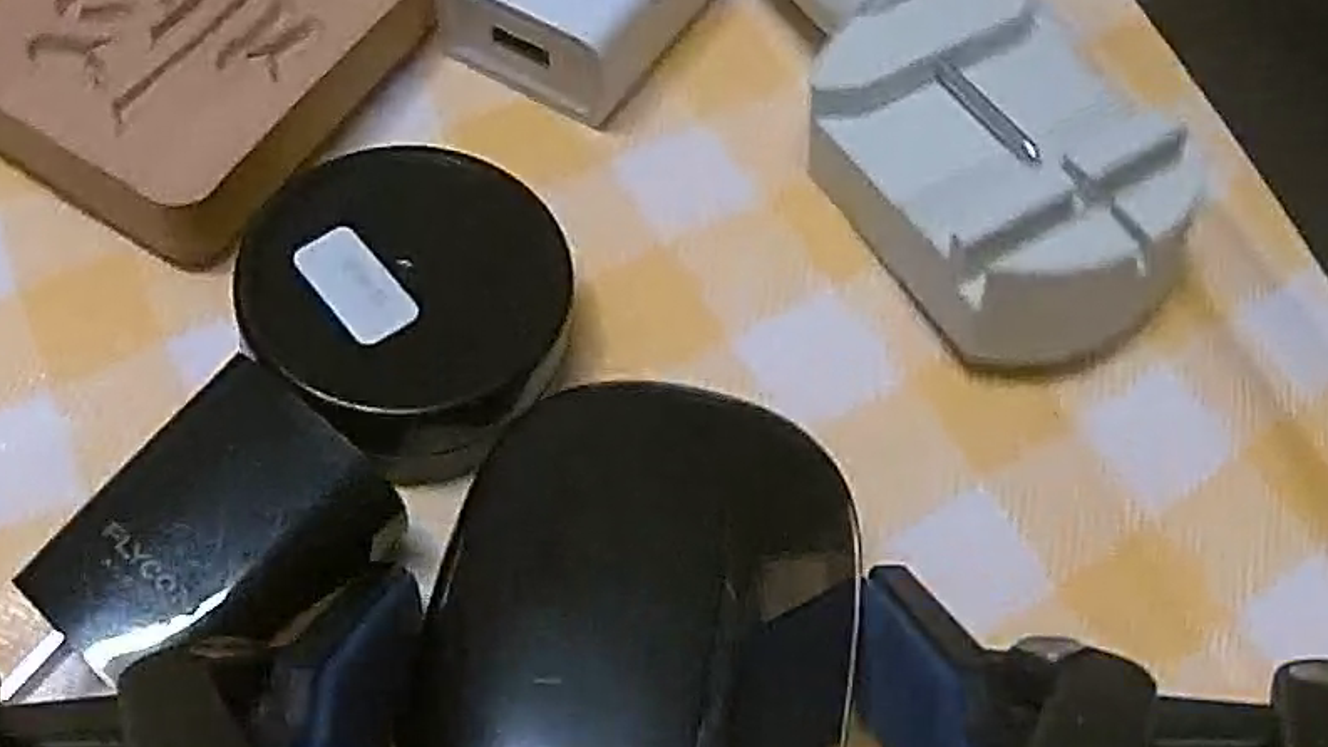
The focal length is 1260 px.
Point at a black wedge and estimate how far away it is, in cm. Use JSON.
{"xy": [206, 536], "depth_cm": 14.5}
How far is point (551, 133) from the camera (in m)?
0.21
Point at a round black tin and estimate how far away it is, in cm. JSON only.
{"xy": [401, 292], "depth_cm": 17.3}
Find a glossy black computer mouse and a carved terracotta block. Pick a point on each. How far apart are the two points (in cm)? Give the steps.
Glossy black computer mouse: at (632, 637), depth ~ 12.4 cm
Carved terracotta block: at (188, 34), depth ~ 19.6 cm
Offset in the image plane ~ 10.7 cm
Depth offset = 19.6 - 12.4 = 7.2 cm
Total distance = sqrt(offset in the image plane**2 + depth offset**2) = sqrt(10.7**2 + 7.2**2) = 12.9 cm
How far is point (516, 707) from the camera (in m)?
0.12
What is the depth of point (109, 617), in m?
0.14
